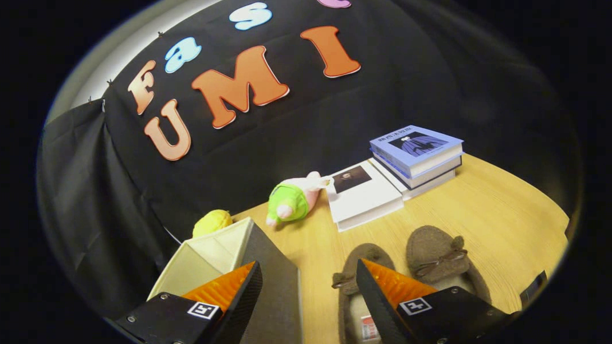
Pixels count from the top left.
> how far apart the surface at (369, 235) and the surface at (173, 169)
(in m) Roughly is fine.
0.91
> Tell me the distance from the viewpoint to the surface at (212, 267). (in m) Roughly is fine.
0.33
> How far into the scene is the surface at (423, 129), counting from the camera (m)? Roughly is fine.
0.46
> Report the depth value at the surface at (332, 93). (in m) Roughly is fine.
0.68
